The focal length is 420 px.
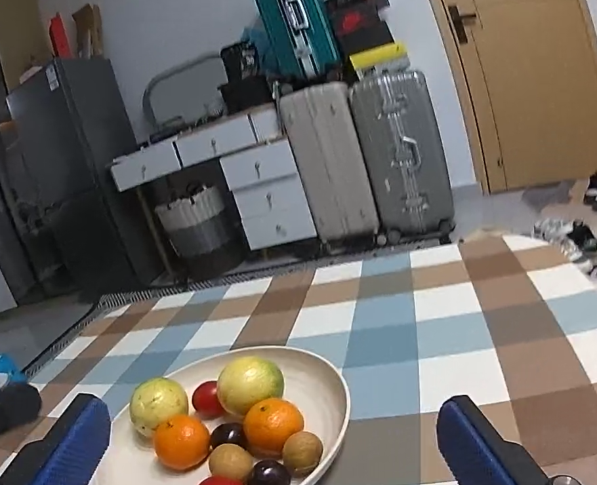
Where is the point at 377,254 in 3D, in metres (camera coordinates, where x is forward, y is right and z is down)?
(1.808, 0.348, 0.048)

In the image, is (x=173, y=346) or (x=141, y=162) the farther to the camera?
(x=141, y=162)

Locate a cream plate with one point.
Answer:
(326, 431)

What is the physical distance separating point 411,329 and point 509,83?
2156 mm

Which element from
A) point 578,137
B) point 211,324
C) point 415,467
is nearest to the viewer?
point 415,467

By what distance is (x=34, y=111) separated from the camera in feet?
6.523

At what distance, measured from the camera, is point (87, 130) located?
2.044m

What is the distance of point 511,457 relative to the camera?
0.074 meters

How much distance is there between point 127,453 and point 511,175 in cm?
238.7

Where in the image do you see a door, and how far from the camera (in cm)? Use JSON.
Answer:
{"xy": [492, 20], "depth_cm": 186.7}

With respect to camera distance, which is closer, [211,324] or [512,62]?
[211,324]

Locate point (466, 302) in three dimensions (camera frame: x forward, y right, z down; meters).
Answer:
(0.393, 0.170, 0.057)

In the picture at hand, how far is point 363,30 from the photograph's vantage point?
1732 mm

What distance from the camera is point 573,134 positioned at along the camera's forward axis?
1.977m

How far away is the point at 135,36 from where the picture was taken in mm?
2254

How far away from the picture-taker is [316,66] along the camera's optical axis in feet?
5.751

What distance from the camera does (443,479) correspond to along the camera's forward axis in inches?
8.06

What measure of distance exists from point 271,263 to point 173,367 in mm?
1644

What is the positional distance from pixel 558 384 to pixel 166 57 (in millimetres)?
2572
